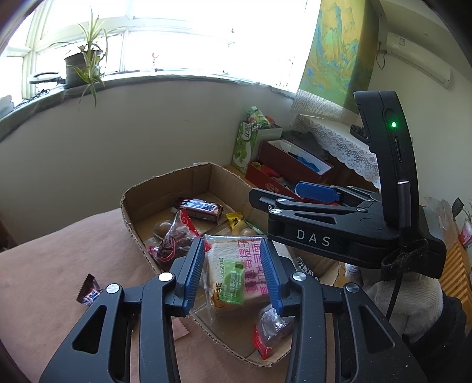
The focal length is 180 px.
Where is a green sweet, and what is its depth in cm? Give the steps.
Position in the image: (233, 281)
Edge pixels: (222, 280), (244, 283)
Size in pixels = √((244 − 222)² + (283 − 280)²) = 22 px
True size ≈ 2.1 cm
Distance from the camera = focal length × true size / size in pixels = 180 × 2.1 / 22 = 17.2 cm
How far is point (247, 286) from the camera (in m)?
0.17
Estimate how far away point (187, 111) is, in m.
0.62
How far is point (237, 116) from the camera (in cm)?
77.6
